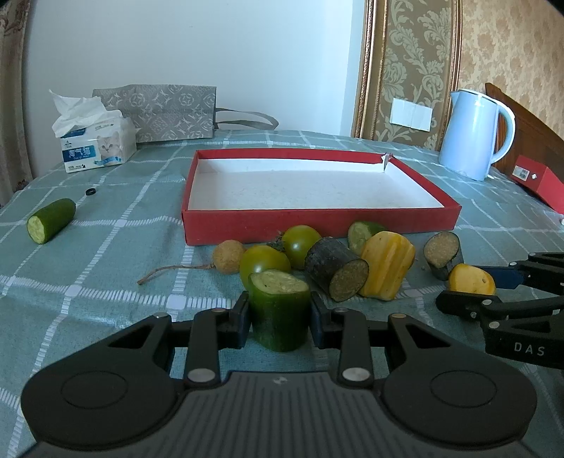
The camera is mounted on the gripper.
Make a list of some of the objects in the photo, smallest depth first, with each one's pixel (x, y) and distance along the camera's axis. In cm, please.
1. dark eggplant piece: [338, 271], 16.2 cm
2. green tomato: [258, 258], 16.8 cm
3. green tomato: [297, 240], 19.0 cm
4. dark eggplant piece: [442, 252], 19.1 cm
5. red white box: [247, 195], 30.6 cm
6. tissue pack: [109, 142], 36.1 cm
7. gray patterned paper bag: [160, 112], 47.4 cm
8. light blue pitcher: [467, 149], 52.8 cm

